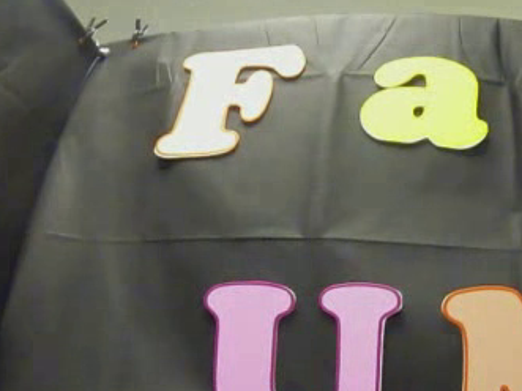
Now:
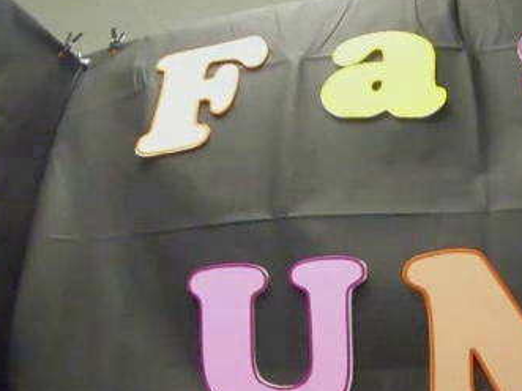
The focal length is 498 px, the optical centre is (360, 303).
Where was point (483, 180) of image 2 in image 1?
[518, 218]
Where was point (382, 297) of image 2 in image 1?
[415, 328]
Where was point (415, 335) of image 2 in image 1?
[447, 368]
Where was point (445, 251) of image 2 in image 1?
[484, 287]
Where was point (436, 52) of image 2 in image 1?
[478, 84]
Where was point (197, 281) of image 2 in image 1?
[216, 296]
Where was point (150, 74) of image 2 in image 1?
[175, 72]
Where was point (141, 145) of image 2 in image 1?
[160, 146]
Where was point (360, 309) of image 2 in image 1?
[391, 339]
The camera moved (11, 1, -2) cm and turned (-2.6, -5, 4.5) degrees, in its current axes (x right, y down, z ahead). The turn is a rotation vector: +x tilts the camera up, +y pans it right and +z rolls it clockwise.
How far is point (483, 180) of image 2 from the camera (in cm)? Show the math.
In image 1: (518, 218)
Lens distortion: too large to triangulate
Depth by eye ~ 73.4 cm
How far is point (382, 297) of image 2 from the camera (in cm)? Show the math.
In image 1: (415, 328)
Lens distortion: small
Without the rotation = (415, 328) rotated by (2.6, 5, -4.5) degrees = (460, 299)
Shift in x = 460 - 382 = 78 px
Pixels from centre = 460 - 360 = 100 px
Depth = (focal length * move right - pixels from centre * move ahead) / shift = (498 * 11 - 100 * (-2)) / 78 = (5478 - (-200)) / 78 = 5678 / 78 = 72.8 cm
